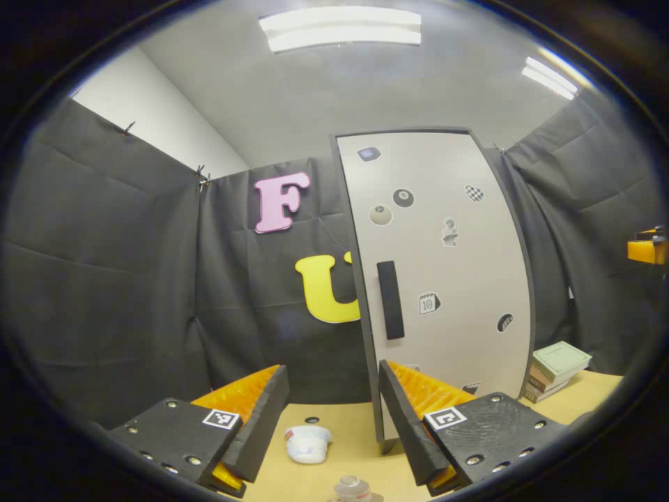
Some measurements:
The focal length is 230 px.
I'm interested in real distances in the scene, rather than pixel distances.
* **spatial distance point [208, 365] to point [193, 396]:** 21.2 centimeters
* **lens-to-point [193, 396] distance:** 64.7 centimeters
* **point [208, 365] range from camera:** 82.3 centimeters
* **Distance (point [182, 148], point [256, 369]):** 226.1 centimeters
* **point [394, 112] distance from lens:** 222.3 centimeters
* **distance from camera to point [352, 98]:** 203.8 centimeters
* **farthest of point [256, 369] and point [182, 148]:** Point [182, 148]
